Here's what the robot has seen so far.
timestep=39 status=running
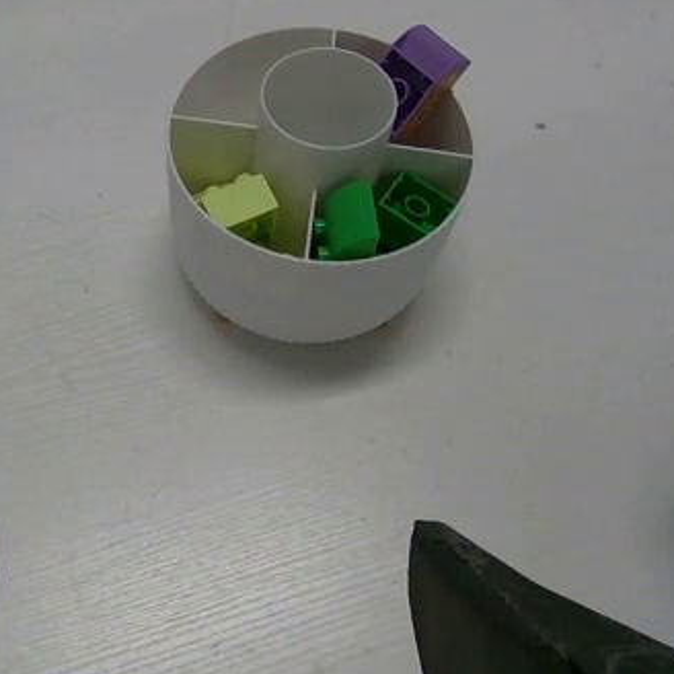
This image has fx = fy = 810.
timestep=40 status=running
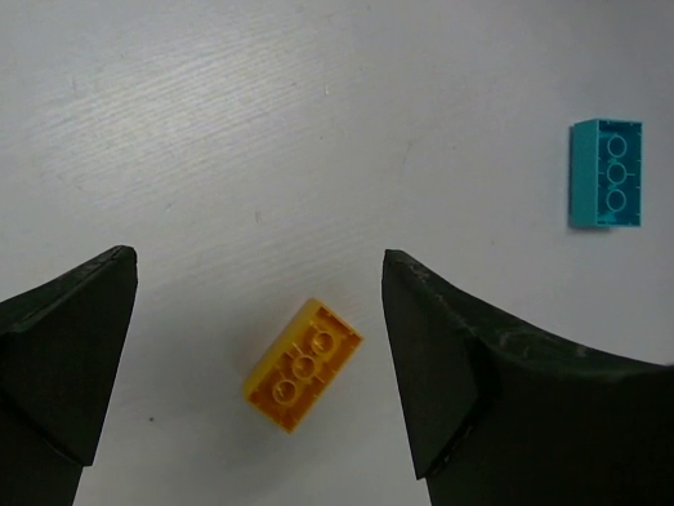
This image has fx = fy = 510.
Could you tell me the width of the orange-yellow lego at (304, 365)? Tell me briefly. About 3.6 centimetres across.
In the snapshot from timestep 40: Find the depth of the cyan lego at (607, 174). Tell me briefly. Looks like 29.7 centimetres.
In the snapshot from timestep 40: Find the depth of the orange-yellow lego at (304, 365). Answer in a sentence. It's 26.9 centimetres away.
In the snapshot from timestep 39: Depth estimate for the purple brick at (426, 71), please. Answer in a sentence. Its depth is about 38.4 centimetres.
